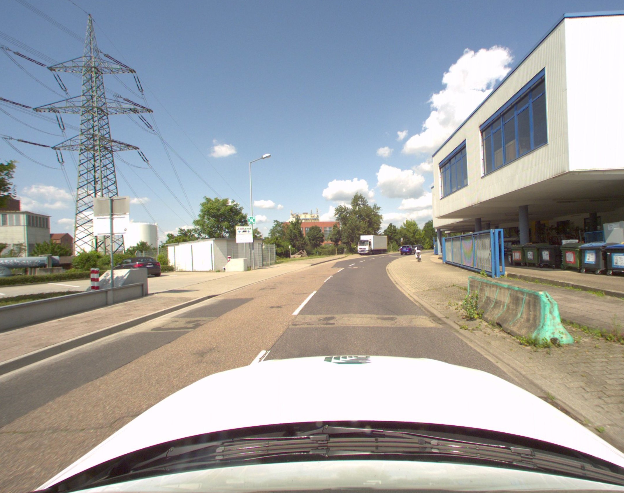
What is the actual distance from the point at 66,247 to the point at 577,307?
3131 inches

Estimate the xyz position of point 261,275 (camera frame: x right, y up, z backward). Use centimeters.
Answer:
(-306, -183, -1821)

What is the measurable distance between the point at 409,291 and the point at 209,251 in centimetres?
1915

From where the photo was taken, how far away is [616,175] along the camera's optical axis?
419 inches

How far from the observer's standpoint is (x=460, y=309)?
21.6 ft

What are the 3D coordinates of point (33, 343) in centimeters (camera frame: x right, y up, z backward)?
(-478, -167, -548)

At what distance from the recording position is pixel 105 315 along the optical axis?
7.62 meters

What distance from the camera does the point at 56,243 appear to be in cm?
6250

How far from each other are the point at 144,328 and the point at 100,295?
3.19m

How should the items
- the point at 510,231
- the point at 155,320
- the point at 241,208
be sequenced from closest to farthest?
the point at 155,320
the point at 510,231
the point at 241,208

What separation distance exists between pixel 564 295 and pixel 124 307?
11.8 metres

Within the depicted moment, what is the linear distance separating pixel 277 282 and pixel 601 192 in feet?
67.1

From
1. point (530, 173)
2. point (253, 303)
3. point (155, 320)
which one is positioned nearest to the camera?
point (155, 320)

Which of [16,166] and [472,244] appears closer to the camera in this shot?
[16,166]

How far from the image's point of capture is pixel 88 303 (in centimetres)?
837

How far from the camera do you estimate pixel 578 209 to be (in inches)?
971

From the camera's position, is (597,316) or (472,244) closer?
(597,316)

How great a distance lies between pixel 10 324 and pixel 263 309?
16.5 feet

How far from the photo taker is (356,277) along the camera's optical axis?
1479 cm

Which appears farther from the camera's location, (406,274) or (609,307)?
(406,274)

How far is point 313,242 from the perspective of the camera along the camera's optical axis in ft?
229

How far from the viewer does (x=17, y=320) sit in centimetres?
665

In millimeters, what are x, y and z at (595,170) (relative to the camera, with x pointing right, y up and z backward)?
(11650, 3078, -10381)
